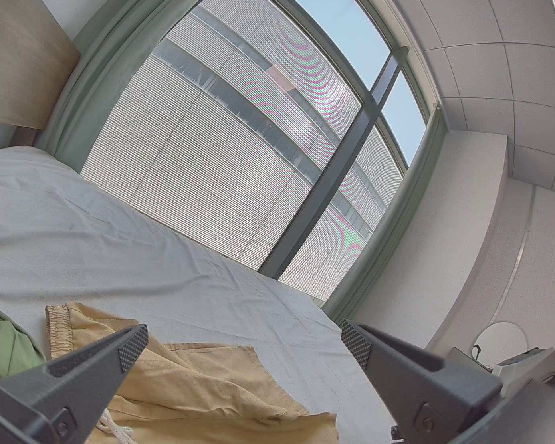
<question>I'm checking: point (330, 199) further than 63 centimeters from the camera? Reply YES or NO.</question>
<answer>YES</answer>
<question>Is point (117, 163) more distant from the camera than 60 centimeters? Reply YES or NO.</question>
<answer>YES</answer>
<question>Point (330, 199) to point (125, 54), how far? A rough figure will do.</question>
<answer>~148 centimeters</answer>
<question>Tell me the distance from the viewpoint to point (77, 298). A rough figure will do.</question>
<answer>~24 centimeters</answer>
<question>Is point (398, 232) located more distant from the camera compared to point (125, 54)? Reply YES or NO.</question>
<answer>YES</answer>
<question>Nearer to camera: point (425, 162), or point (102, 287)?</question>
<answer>Point (102, 287)</answer>
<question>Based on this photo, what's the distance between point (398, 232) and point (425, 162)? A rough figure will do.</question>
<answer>~82 centimeters</answer>
